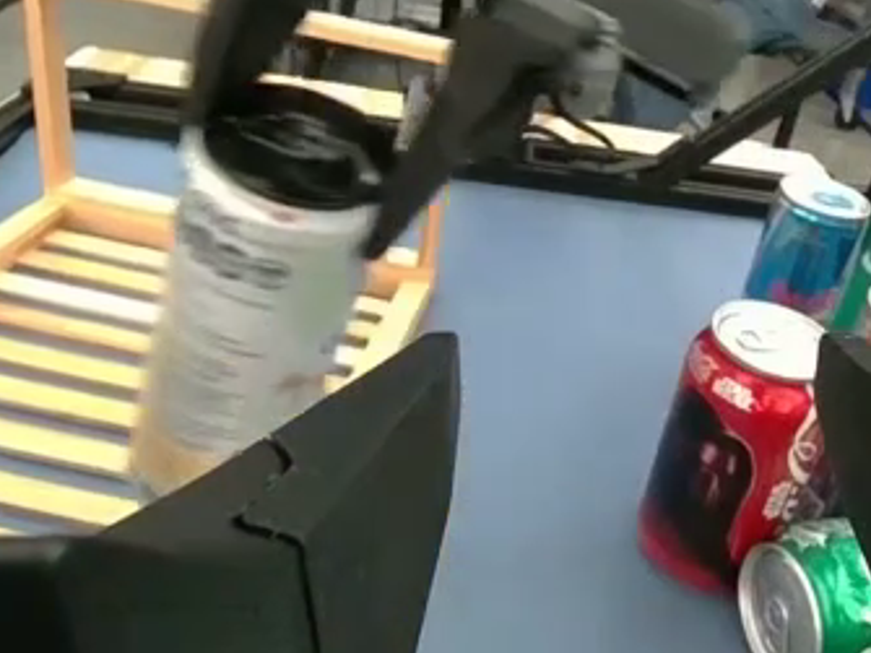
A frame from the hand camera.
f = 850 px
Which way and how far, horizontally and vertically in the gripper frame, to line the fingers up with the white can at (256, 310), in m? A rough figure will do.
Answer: Left 0.09 m / down 0.05 m
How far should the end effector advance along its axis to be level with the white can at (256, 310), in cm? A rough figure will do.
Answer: 11 cm
